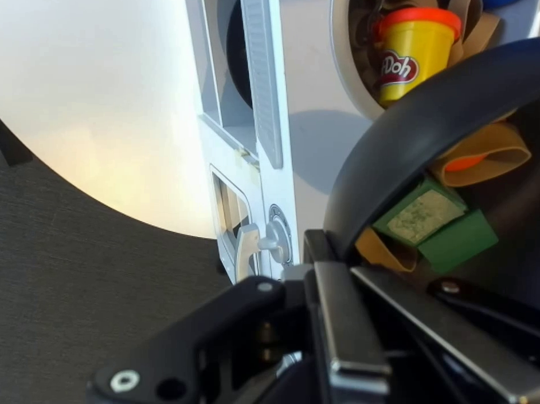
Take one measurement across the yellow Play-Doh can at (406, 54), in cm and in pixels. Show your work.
True size ≈ 4.2 cm
Endpoints: (381, 56), (450, 52)
Size in pixels = sqrt((450 - 381)^2 + (56 - 52)^2) = 69 px
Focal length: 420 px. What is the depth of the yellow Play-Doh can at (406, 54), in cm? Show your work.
Depth = focal length * true size / size in pixels = 420 * 4.2 / 69 = 25.6 cm
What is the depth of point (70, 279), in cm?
152.4
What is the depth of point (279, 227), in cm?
33.3
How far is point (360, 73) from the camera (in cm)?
27.1
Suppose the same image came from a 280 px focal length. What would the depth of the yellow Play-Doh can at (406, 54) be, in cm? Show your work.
Depth = focal length * true size / size in pixels = 280 * 4.2 / 69 = 17.0 cm
